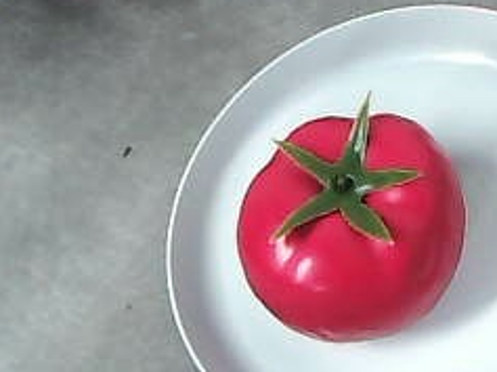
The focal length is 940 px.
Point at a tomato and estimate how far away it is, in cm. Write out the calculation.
Pixel: (349, 234)
Edges: (290, 324), (420, 128)
Span in the image = √((420 − 290)² + (324 − 128)²) = 235 px
Actual span ≈ 7.9 cm
Depth = focal length × actual span ÷ span in the image = 940 × 7.9 ÷ 235 = 31.6 cm
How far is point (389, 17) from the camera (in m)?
0.387
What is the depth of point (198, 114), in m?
0.427
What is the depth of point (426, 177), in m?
0.309
